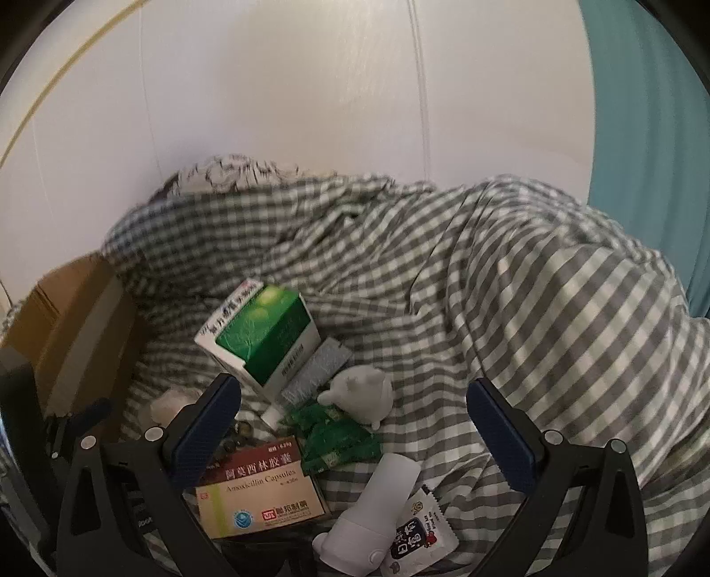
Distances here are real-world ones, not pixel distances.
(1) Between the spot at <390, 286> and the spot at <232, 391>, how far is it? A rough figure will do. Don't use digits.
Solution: nine inches
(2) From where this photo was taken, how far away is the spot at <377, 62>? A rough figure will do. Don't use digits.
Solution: ten inches
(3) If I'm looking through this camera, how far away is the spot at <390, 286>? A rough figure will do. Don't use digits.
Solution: twelve inches
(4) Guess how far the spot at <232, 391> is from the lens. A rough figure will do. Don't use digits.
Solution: four inches
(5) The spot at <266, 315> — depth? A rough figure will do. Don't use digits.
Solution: nine inches
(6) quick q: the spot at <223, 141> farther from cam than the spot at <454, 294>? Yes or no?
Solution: yes
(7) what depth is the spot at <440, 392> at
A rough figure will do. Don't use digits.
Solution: eight inches
